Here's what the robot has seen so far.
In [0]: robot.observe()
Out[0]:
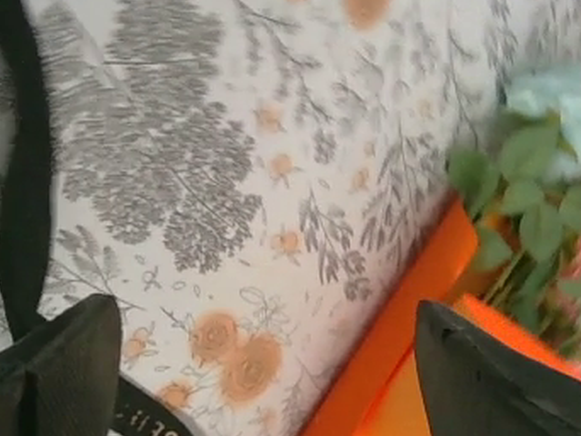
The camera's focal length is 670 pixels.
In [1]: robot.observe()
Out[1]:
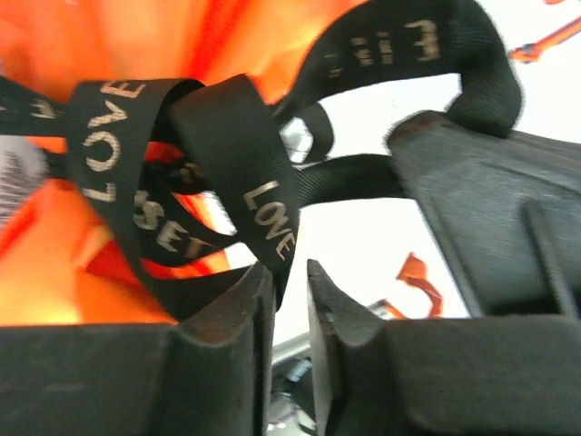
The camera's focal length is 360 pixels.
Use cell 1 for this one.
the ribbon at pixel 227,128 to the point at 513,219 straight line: 0.078 metres
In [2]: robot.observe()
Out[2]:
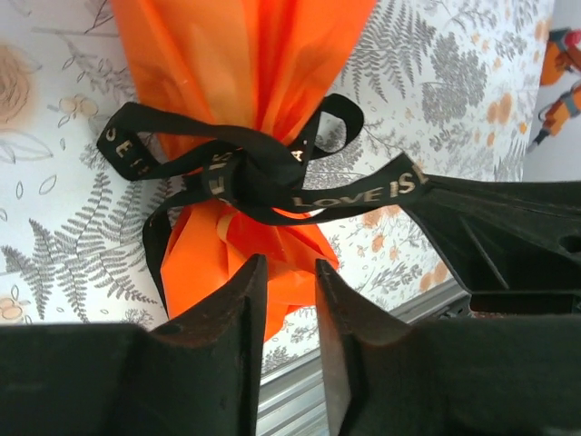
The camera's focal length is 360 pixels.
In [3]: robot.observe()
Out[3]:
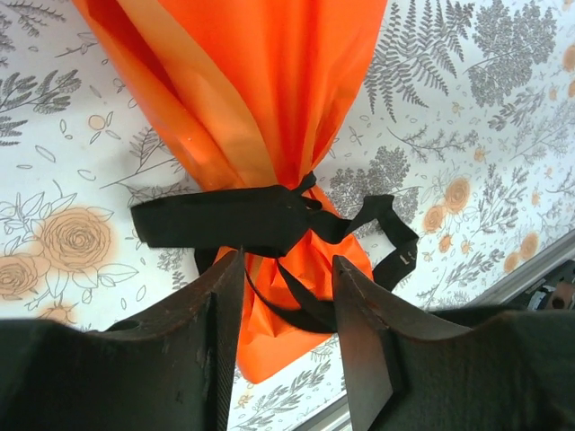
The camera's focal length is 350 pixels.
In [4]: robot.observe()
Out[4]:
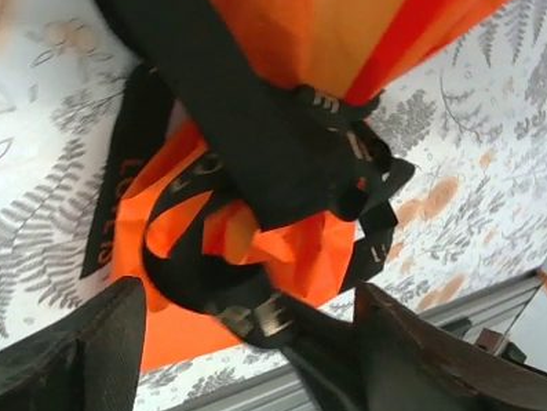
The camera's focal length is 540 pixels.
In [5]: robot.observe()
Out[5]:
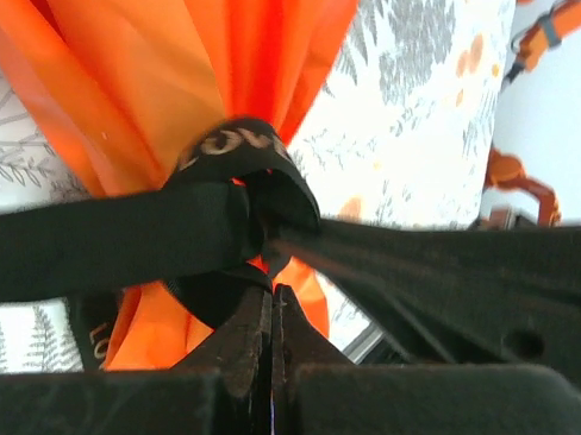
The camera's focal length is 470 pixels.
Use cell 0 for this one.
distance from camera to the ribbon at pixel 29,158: 0.254 metres
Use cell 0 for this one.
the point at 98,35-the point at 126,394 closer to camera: the point at 98,35
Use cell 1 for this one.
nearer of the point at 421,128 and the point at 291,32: the point at 421,128
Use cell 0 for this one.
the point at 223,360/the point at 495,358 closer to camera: the point at 495,358
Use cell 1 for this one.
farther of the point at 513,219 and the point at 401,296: the point at 401,296
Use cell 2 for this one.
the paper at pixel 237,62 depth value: 0.193 metres
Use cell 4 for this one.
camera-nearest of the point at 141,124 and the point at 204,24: the point at 204,24
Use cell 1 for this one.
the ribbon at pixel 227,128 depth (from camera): 0.098 metres
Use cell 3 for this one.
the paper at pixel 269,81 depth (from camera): 0.214 metres
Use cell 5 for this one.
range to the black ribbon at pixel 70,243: 0.120 metres
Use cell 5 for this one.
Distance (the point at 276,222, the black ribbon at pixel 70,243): 0.060 metres
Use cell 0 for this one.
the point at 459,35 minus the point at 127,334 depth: 0.117 metres
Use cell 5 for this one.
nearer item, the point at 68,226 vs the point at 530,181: the point at 68,226
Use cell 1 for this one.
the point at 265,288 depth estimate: 0.105 metres
